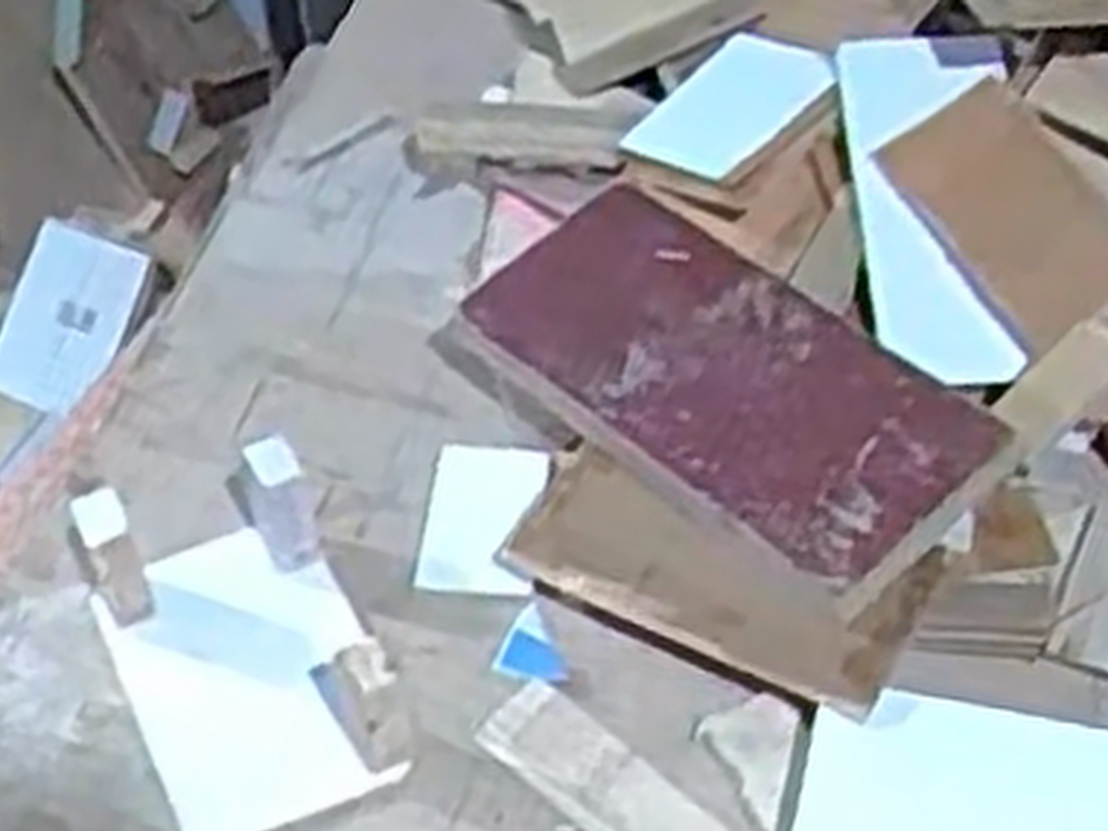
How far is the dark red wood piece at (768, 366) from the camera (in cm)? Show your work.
Endpoints: (516, 256), (942, 533)
Actual size ≈ 18.2 cm
Apparent size = sqrt((942 - 516)^2 + (533 - 256)^2) = 508 px
Focal length ≈ 1870 px
Depth = focal length * actual size / apparent size = 1870 * 18.2 / 508 = 67.0 cm
